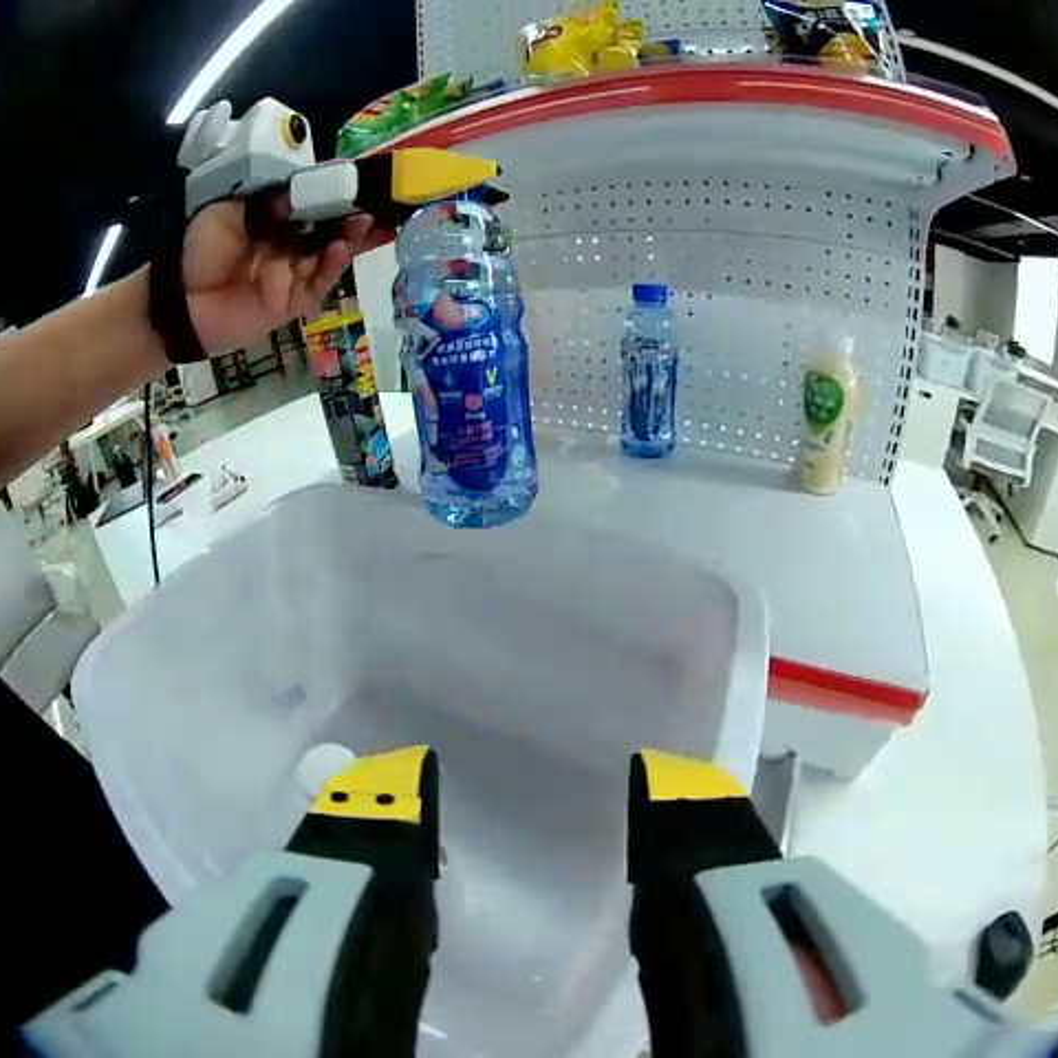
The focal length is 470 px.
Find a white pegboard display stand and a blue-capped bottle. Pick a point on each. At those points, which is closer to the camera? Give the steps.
White pegboard display stand: at (774, 192), depth ≈ 37.6 cm
Blue-capped bottle: at (457, 292), depth ≈ 19.6 cm
Comparison: 19.6 < 37.6
Answer: blue-capped bottle
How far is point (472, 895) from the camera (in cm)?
28.1
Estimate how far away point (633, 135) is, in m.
0.289
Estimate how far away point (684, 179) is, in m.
0.422
